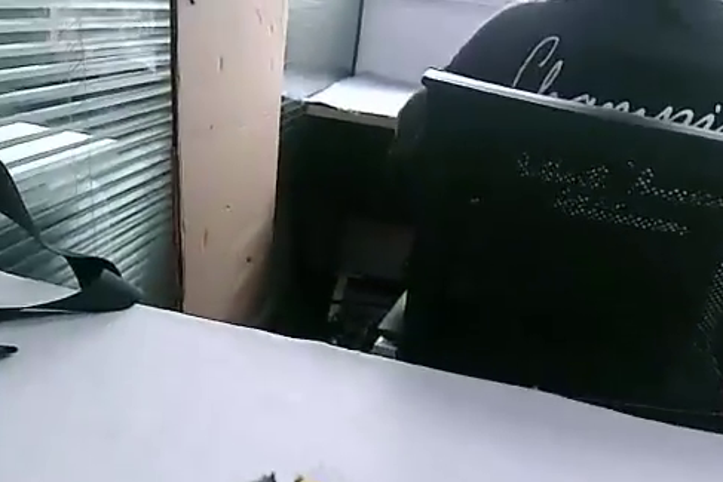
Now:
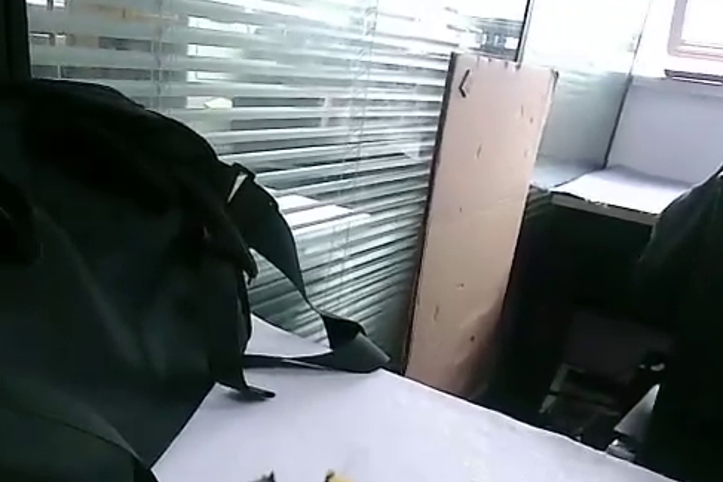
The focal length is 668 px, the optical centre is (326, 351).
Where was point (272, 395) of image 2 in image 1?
[14, 349]
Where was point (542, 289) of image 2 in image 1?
[311, 202]
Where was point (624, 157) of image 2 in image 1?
[369, 64]
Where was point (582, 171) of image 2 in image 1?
[333, 79]
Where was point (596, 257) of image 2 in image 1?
[355, 165]
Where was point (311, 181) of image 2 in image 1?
[32, 106]
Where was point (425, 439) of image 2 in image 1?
[189, 369]
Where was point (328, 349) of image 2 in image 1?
[76, 291]
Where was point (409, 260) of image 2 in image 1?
[167, 186]
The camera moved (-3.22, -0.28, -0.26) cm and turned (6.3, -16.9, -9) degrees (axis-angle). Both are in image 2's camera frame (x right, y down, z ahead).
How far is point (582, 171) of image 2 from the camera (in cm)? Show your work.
In image 1: (333, 79)
Lens distortion: small
With the camera's turn undone = (333, 79) rotated by (-6.3, 16.9, 9) degrees = (570, 169)
Shift in x = 570 - 582 = -12 px
Pixels from centre = 570 - 326 = 244 px
Depth = (focal length * move right - pixels from centre * move ahead) / shift = (668 * (-3.22) - 244 * (-0.26)) / (-12) = (-2150.96 - (-63.44)) / (-12) = -2087.52 / (-12) = 174.0 cm
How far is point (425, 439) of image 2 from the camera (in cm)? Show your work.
In image 1: (189, 369)
Lens distortion: small
With the camera's turn undone = (189, 369) rotated by (-6.3, 16.9, 9) degrees = (380, 436)
Shift in x = 380 - 425 = -45 px
Pixels from centre = 380 - 326 = 54 px
Depth = (focal length * move right - pixels from centre * move ahead) / shift = (668 * (-3.22) - 54 * (-0.26)) / (-45) = (-2150.96 - (-14.04)) / (-45) = -2136.92 / (-45) = 47.5 cm
